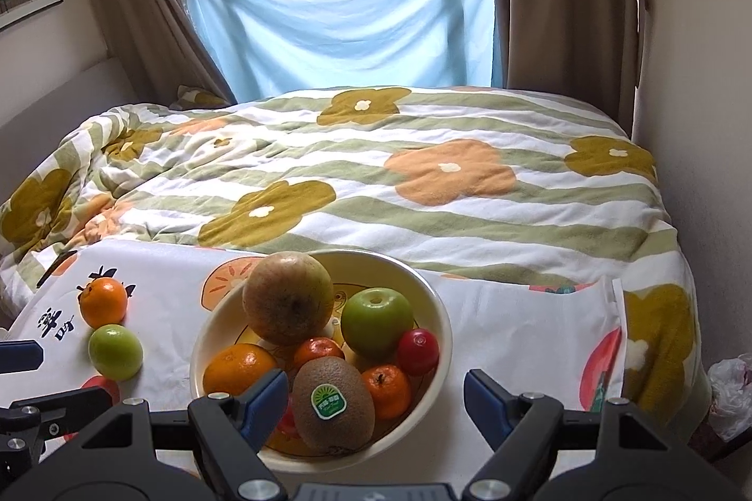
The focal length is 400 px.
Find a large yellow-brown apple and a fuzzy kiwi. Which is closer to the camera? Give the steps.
Large yellow-brown apple: at (286, 295), depth ≈ 28.1 cm
Fuzzy kiwi: at (330, 398), depth ≈ 22.1 cm
Depths: 22.1 < 28.1
Closer to the camera: fuzzy kiwi
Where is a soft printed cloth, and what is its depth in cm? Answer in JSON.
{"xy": [509, 186], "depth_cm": 75.5}
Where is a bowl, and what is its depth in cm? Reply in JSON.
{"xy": [354, 269], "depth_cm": 35.1}
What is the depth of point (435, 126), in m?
0.966
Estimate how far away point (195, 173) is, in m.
1.021
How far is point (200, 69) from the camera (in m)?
1.489
